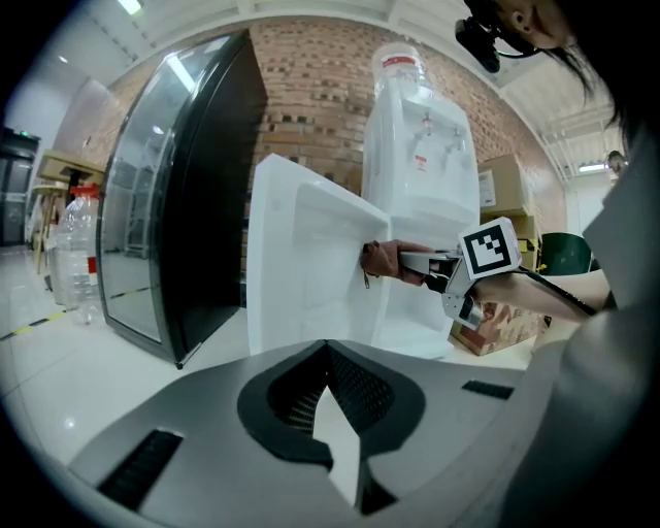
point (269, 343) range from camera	5.4 in
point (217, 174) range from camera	14.4 in
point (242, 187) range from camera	21.2 in
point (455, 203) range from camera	11.4 in
